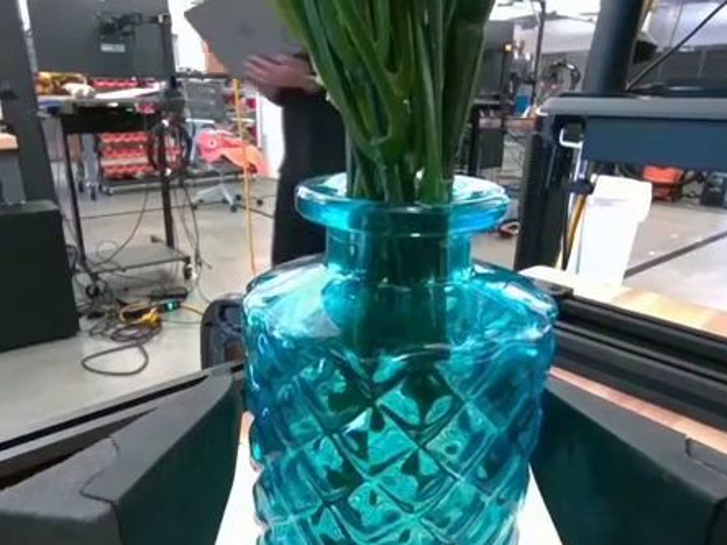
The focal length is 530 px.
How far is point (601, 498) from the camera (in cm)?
7.8
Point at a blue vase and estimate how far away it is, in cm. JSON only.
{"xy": [399, 337], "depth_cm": 8.0}
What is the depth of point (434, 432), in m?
0.082
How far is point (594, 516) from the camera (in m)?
0.080
